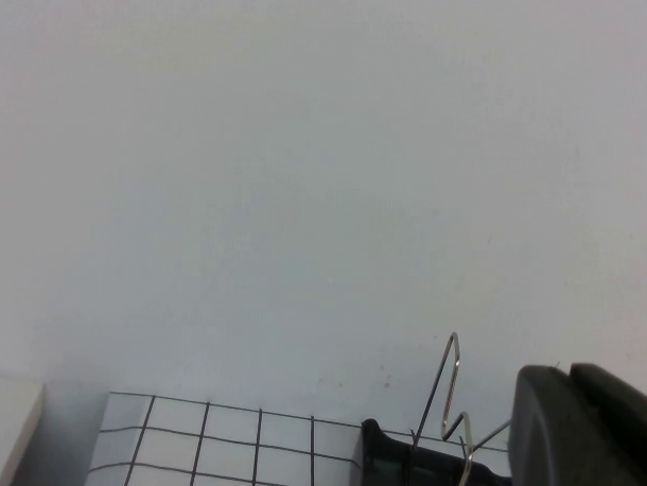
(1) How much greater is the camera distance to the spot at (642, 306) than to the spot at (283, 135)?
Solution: 103 mm
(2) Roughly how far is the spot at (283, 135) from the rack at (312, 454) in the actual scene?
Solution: 296 mm
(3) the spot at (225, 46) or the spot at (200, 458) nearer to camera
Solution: the spot at (225, 46)
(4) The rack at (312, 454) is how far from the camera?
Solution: 591 mm
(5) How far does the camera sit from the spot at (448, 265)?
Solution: 562 mm
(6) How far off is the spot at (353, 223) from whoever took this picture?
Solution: 535 mm
